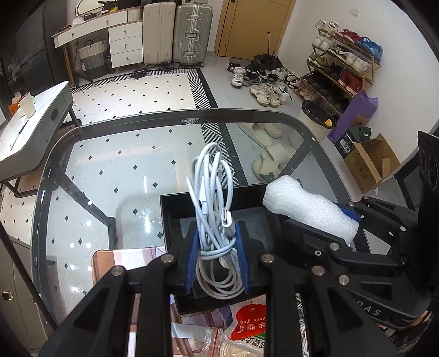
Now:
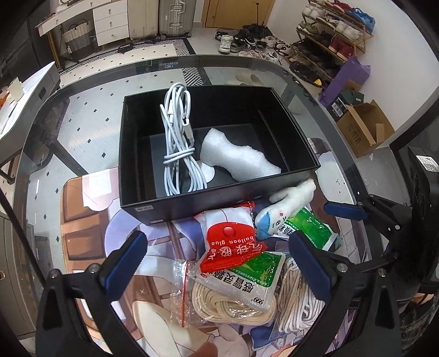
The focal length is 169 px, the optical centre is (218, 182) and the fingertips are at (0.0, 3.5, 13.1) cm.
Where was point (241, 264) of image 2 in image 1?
[262, 332]
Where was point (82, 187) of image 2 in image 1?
[116, 263]
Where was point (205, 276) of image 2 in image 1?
[233, 340]
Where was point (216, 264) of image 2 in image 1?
[243, 335]
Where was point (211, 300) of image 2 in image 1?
[234, 354]
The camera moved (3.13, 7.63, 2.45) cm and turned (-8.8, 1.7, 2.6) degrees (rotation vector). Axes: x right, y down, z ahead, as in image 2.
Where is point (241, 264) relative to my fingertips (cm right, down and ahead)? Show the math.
Match in image 1: (262, 332)
Lens distortion: too large to triangulate
Depth ≈ 12.9 cm
Right of the camera ≈ 2.0 cm
Down from the camera ≈ 6.9 cm
Offset = (right, down, depth) - fingertips = (2.0, 6.9, 12.9) - (0.0, 3.5, 13.1) = (2.0, 3.4, -0.2) cm
Between the fingers? no
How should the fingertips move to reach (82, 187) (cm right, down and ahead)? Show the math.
Match in image 1: (116, 263)
Lens distortion: too large to triangulate
Depth ≈ 15.8 cm
Right of the camera ≈ -16.7 cm
Down from the camera ≈ 0.6 cm
Offset = (right, down, depth) - fingertips = (-16.7, 0.6, 15.8) - (0.0, 3.5, 13.1) = (-16.7, -2.9, 2.7) cm
Between the fingers? no
